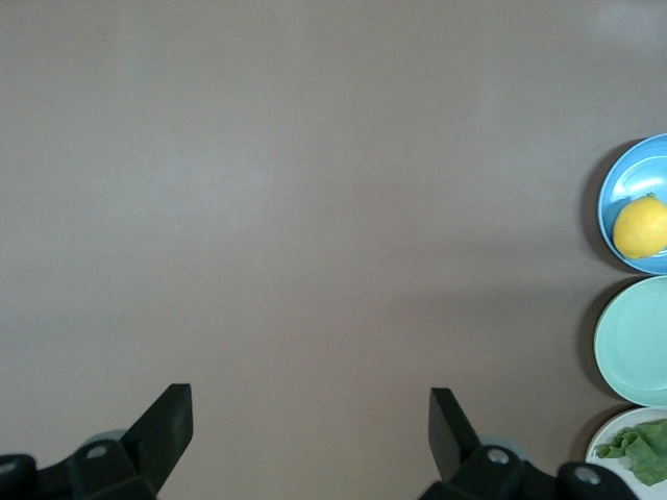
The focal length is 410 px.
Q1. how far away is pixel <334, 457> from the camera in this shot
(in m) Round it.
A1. ~0.63 metres

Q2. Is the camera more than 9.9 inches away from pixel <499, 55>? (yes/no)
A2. yes

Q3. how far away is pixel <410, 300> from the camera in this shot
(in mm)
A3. ~604 millimetres

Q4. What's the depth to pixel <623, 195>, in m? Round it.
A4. ~0.58 metres

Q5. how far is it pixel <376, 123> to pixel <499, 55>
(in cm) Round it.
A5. ~20 centimetres

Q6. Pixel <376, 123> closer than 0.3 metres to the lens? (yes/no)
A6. no

